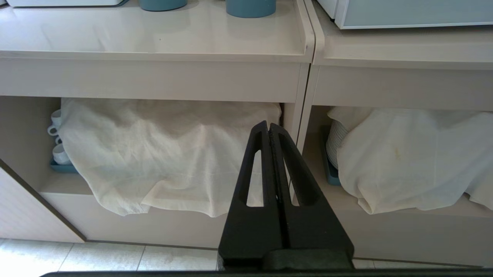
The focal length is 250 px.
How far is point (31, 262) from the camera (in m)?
1.048
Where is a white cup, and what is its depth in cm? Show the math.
Pixel: (60, 157)
Endpoints: (55, 146), (64, 165)
Size in pixels = sqrt((64 - 55)^2 + (165 - 146)^2) = 21 px
True size: about 7.0 cm
Distance = focal length * true size / size in pixels = 250 * 7.0 / 21 = 83.3 cm
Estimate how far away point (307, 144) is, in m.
0.935
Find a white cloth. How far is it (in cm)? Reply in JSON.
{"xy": [155, 150], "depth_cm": 76.2}
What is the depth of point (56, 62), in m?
0.467
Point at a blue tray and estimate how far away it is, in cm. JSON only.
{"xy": [331, 170], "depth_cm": 82.6}
